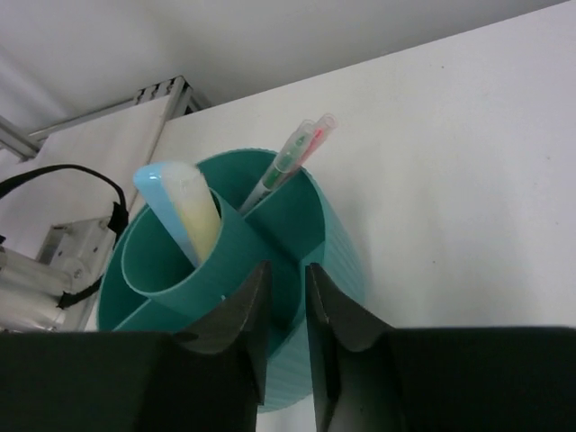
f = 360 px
Trimming the picture from its left side, which would disappear sooner: the blue marker at pixel (155, 184) or the teal cup at pixel (328, 243)? -> the blue marker
After rotating the frame by 180°, which direction from the yellow marker at pixel (200, 215), right or left, would you look to find the teal cup at pixel (328, 243)? -> left
Would the blue marker at pixel (155, 184) be cut away before the middle if you cropped the photo bit by bit from its right side? -> no
